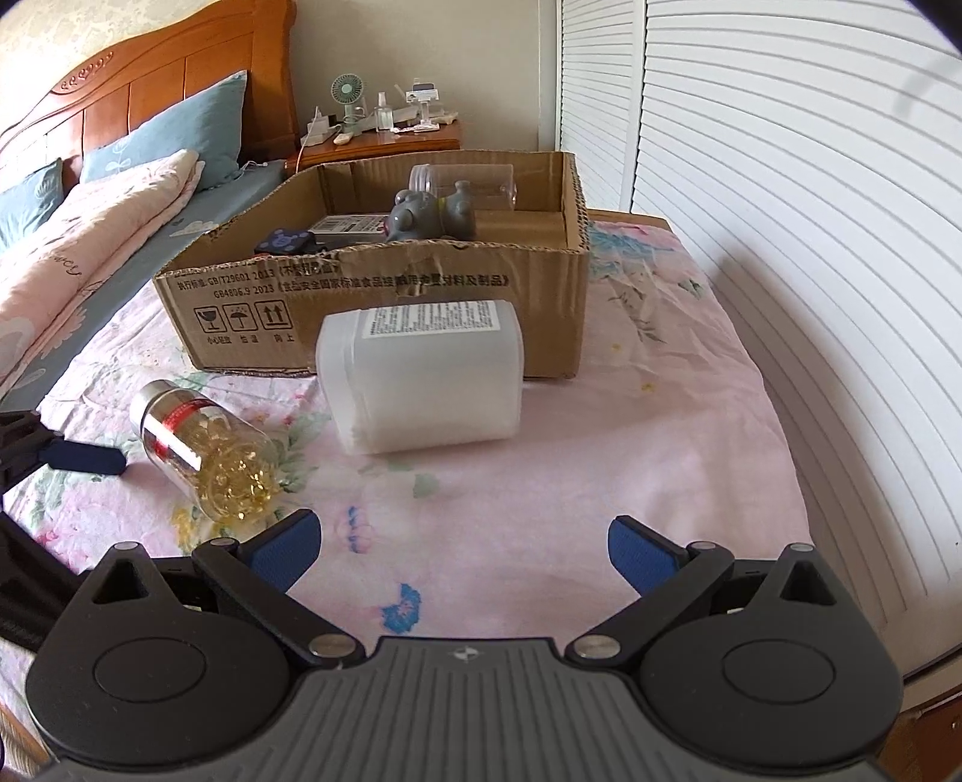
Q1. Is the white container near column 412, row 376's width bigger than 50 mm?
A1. Yes

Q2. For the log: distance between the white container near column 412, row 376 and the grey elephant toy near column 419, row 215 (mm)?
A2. 186

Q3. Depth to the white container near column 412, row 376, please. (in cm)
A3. 17.7

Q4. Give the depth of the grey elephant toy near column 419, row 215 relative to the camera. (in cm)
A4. 30.8

